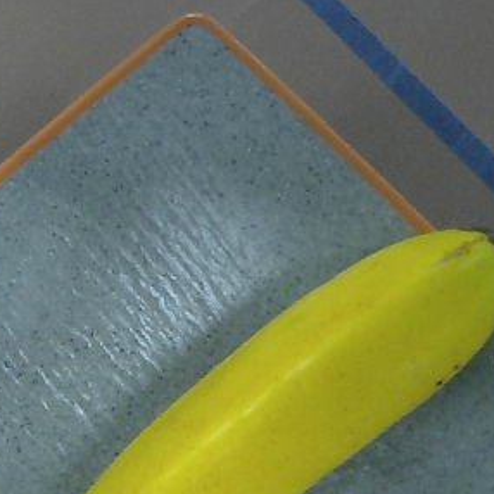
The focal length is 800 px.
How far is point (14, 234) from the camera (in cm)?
22.6
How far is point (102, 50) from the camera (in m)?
0.296
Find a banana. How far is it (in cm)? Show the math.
Position in the image: (377, 337)
Edge pixels: (216, 366), (316, 480)
Size in the image = √((316 - 216)² + (480 - 366)²) = 152 px
Actual size ≈ 3.9 cm
Distance from the camera = focal length × actual size / size in the image = 800 × 3.9 / 152 = 20.5 cm
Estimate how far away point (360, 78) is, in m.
0.295
